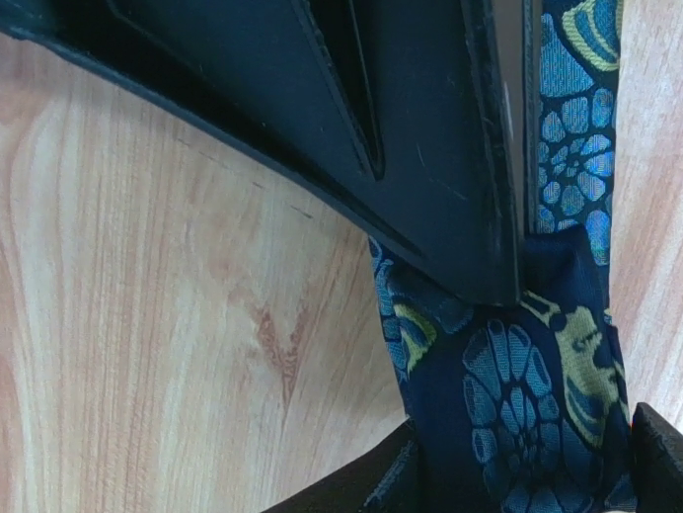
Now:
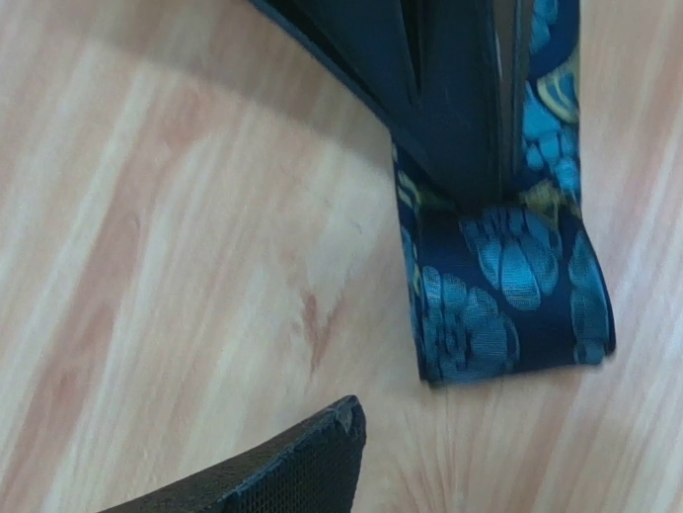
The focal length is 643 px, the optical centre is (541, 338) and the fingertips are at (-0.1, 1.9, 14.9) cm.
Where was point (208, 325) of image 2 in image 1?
[139, 363]
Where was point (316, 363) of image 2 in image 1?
[288, 393]
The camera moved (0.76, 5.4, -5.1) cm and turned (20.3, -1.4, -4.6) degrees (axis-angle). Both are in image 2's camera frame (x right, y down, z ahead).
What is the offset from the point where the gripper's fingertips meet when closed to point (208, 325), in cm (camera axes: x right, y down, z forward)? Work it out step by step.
Same point in image 1: (139, 363)
Lens distortion: small
With the camera's turn undone = (139, 363) rotated by (-20.3, 1.4, 4.6) degrees = (123, 567)
Parallax in y = 567 − 325 = 242 px
Pixels from centre = 567 − 338 = 229 px
Depth = (focal length × move down − pixels from centre × move ahead) / parallax = (643 × 5.4 − 229 × (-5.1)) / 242 = (3472.2 − (-1167.9)) / 242 = 4640.1 / 242 = 19.2 cm
Right of the camera = (x − centre x) × depth / focal length = (208 − 541) × 19.2 / 643 = -9.9 cm
Down from the camera = (y − centre y) × depth / focal length = (325 − 338) × 19.2 / 643 = -0.4 cm
From the fingertips = (right, down, depth) − fingertips = (-9.9, -0.4, 19.2) − (-0.1, 1.9, 14.9) = (-9.8, -2.3, 4.3) cm
Between the fingers? no
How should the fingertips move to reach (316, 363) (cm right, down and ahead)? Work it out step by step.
Same point in image 1: (288, 393)
Lens distortion: small
With the camera's turn undone = (288, 393) rotated by (-20.3, 1.4, 4.6) degrees = (270, 615)
Parallax in y = 615 − 363 = 252 px
Pixels from centre = 615 − 338 = 277 px
Depth = (focal length × move down − pixels from centre × move ahead) / parallax = (643 × 5.4 − 277 × (-5.1)) / 252 = (3472.2 − (-1412.7)) / 252 = 4884.9 / 252 = 19.4 cm
Right of the camera = (x − centre x) × depth / focal length = (316 − 541) × 19.4 / 643 = -6.8 cm
Down from the camera = (y − centre y) × depth / focal length = (363 − 338) × 19.4 / 643 = 0.8 cm
From the fingertips = (right, down, depth) − fingertips = (-6.8, 0.8, 19.4) − (-0.1, 1.9, 14.9) = (-6.7, -1.1, 4.5) cm
Between the fingers? no
